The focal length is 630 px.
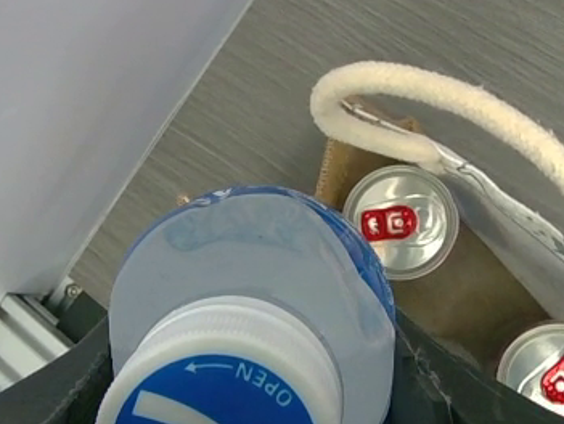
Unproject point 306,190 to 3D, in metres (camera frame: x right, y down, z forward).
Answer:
(0.016, -0.014, 0.433)

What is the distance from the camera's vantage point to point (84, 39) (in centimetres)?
37.5

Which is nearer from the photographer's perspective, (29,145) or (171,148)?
(29,145)

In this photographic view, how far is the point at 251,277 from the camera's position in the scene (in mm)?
96

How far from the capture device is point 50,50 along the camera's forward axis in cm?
36.0

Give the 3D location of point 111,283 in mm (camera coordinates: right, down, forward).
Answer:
(-124, 52, 458)

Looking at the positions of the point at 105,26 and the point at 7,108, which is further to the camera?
the point at 105,26

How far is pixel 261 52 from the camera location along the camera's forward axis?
1.495ft

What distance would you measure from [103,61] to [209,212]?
12.89 inches

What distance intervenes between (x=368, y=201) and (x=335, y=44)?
0.669ft

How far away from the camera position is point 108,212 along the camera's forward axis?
46.8 cm

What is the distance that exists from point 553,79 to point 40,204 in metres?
0.349

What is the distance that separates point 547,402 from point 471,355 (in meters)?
0.111

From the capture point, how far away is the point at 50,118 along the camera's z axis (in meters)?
0.391

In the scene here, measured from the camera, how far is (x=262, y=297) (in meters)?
0.094

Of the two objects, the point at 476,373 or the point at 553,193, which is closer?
the point at 476,373

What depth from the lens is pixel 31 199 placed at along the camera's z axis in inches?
16.65
